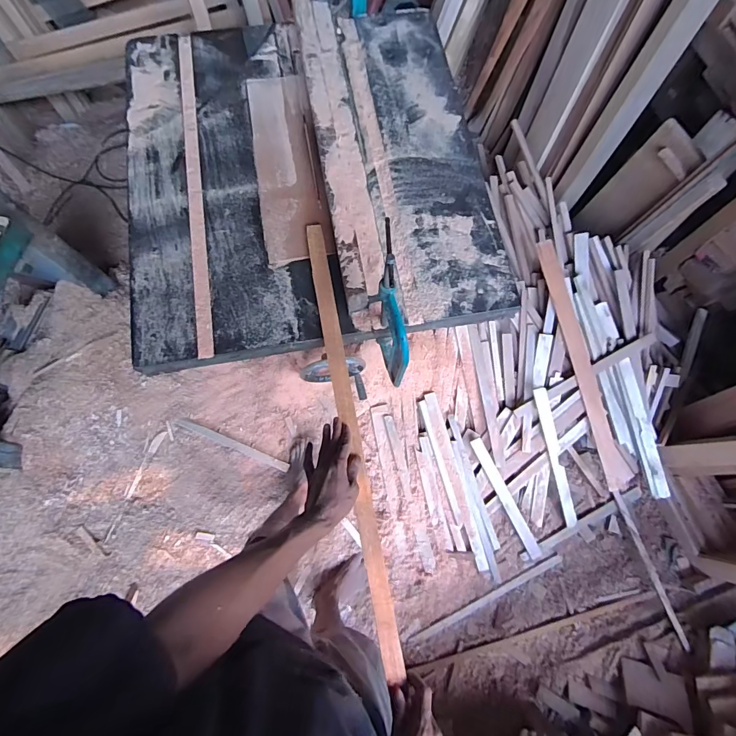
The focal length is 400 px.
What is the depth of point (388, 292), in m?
0.55
